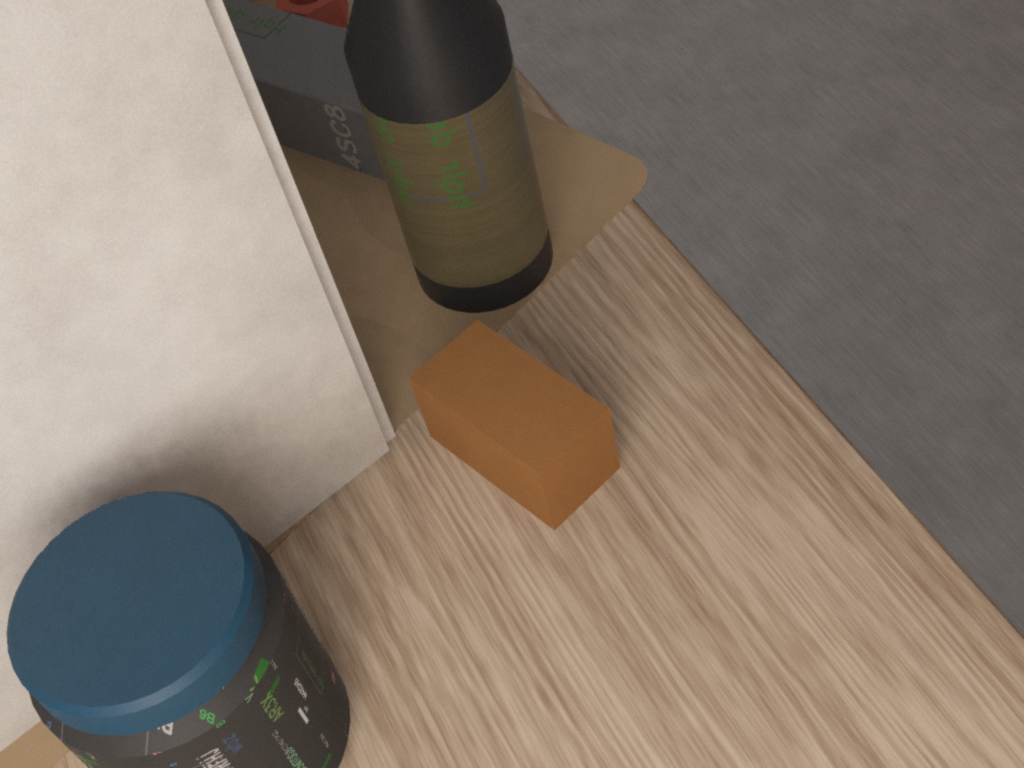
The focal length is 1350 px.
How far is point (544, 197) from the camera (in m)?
0.57
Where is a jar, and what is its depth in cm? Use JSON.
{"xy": [173, 644], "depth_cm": 35.1}
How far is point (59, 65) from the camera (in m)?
0.33
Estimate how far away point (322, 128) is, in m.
0.59
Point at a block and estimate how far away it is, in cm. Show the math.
Pixel: (517, 423)
Edges: (434, 357), (602, 484)
Size in the image = sqrt((602 - 434)**2 + (484 - 357)**2) = 211 px
Physical size ~ 7.4 cm
Depth = focal length * physical size / size in the image = 1350 * 7.4 / 211 = 47.3 cm
